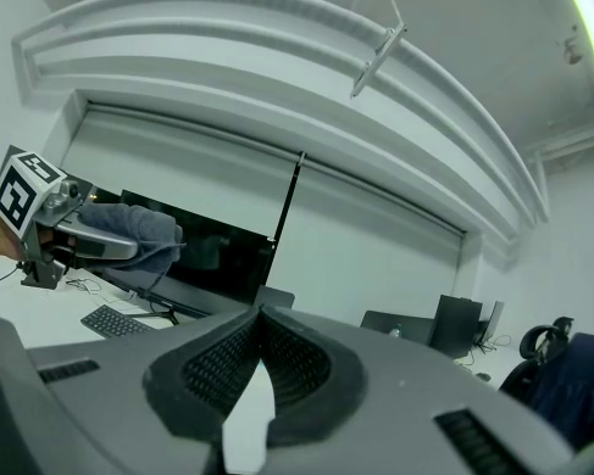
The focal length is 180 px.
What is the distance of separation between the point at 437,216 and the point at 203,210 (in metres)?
1.785

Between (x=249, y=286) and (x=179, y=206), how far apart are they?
0.681 meters

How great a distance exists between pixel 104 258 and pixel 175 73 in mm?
1216

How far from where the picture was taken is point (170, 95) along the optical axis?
0.691 m

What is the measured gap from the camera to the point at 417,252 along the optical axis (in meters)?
1.376

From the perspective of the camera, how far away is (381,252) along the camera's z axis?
127.6 centimetres

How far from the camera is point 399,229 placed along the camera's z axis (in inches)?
52.07

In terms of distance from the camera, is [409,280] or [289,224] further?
[409,280]

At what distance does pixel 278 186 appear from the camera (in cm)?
108.3

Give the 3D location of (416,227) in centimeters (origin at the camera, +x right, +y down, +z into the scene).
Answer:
(94.5, -6.2, 137.2)

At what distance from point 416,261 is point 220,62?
6.115 ft

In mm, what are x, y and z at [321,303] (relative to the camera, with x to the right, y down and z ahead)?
(158, 418, 1161)

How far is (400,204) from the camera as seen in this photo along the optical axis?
1.306 meters

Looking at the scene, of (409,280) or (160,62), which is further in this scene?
(409,280)

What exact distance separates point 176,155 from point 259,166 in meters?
0.530

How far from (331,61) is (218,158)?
0.798 meters

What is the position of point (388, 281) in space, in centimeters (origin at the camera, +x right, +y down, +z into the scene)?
(65.9, 32.5, 129.8)

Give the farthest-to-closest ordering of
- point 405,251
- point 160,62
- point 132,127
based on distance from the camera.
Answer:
point 405,251
point 132,127
point 160,62

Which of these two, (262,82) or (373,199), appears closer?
(262,82)

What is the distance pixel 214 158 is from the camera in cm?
97.0

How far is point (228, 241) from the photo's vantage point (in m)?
0.606

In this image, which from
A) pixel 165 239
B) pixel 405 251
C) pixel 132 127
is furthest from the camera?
pixel 405 251

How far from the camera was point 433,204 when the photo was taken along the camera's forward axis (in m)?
1.243
